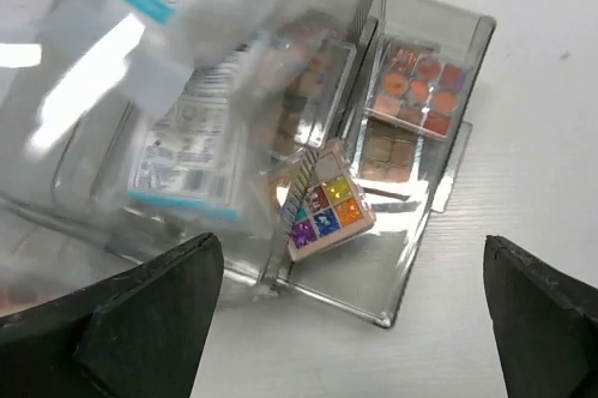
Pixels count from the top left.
The palette at column 417, row 92 has a width of 7.4 cm.
The estimated depth of the palette at column 417, row 92 from the camera is 36.4 cm.
